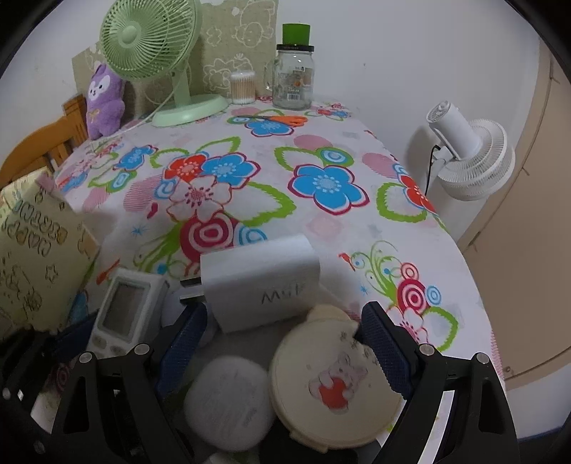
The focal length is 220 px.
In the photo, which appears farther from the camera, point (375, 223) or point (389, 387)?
point (375, 223)

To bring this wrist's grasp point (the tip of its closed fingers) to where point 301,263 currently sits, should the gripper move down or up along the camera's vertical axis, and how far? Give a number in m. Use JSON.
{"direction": "up", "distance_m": 0.028}

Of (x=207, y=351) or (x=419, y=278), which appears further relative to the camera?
(x=419, y=278)

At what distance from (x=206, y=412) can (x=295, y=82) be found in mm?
462

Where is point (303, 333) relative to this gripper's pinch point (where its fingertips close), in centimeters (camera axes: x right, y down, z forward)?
(0.9, 0.9, -2.4)

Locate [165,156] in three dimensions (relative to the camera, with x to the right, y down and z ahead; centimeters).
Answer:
(-16.4, -12.2, 25.5)

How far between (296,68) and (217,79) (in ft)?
0.755

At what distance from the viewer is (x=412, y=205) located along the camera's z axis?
0.670 feet

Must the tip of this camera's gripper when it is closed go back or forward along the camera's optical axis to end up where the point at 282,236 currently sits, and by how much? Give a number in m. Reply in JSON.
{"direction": "forward", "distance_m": 0.041}

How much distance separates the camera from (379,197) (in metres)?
0.207

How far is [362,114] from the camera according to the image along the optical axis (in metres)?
0.510

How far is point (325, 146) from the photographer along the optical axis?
272mm

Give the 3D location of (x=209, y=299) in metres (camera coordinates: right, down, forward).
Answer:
(-0.035, 0.026, 0.097)

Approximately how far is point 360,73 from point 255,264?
0.592 metres

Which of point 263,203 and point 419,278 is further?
point 263,203

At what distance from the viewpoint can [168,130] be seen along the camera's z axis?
0.321m

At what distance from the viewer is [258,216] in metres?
0.183

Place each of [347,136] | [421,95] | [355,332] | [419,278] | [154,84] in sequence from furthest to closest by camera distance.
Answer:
[421,95], [154,84], [347,136], [419,278], [355,332]

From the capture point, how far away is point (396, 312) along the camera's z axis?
13.1 centimetres

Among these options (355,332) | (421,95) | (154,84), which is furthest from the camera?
(421,95)

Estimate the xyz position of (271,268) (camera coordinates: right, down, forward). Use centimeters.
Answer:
(-0.5, 1.1, 9.9)

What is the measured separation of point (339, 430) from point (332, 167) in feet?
0.793

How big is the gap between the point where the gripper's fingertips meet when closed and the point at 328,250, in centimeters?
5.7

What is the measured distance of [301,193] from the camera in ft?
0.667

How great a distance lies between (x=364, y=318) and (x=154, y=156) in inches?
12.50

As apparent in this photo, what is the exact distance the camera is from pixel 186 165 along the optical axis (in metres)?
0.236

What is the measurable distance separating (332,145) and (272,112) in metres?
0.166
